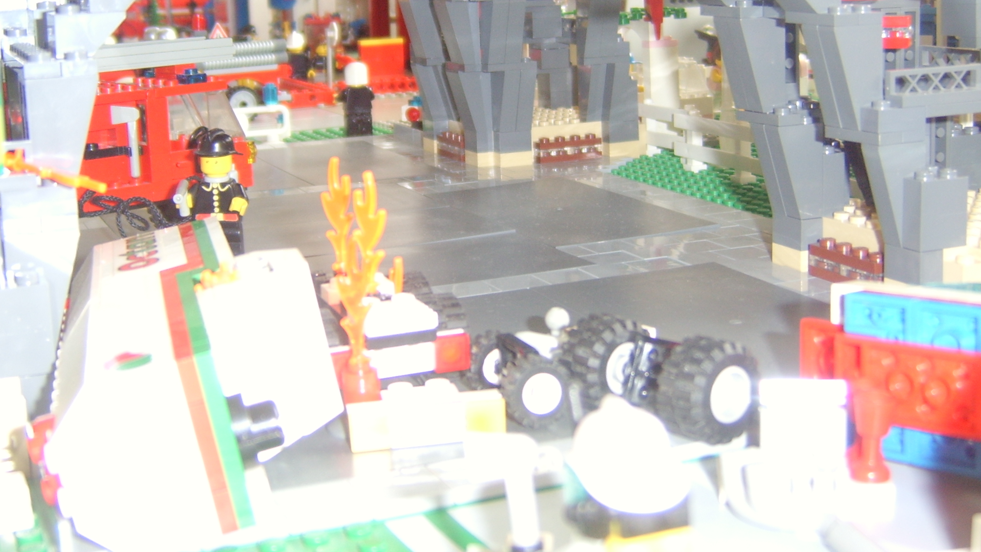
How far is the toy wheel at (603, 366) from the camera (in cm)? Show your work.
Edges: (592, 314), (592, 409)
Real span ≈ 2.1 cm
Span in the image = 409 - 314 = 95 px
Focal length ≈ 1200 px
Distance = focal length * real span / span in the image = 1200 * 2.1 / 95 = 26.5 cm
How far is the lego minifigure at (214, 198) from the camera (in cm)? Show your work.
Edges: (200, 126), (240, 254)
Real span ≈ 4.2 cm
Span in the image = sqrt((240 - 200)^2 + (254 - 126)^2) = 134 px
Distance = focal length * real span / span in the image = 1200 * 4.2 / 134 = 37.6 cm
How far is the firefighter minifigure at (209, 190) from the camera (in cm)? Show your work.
Edges: (200, 127), (239, 254)
Real span ≈ 4.2 cm
Span in the image = sqrt((239 - 200)^2 + (254 - 127)^2) = 133 px
Distance = focal length * real span / span in the image = 1200 * 4.2 / 133 = 37.9 cm
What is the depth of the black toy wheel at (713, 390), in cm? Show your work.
Edges: (709, 336), (709, 444)
Real span ≈ 2.2 cm
Span in the image = 444 - 336 = 108 px
Distance = focal length * real span / span in the image = 1200 * 2.2 / 108 = 24.4 cm
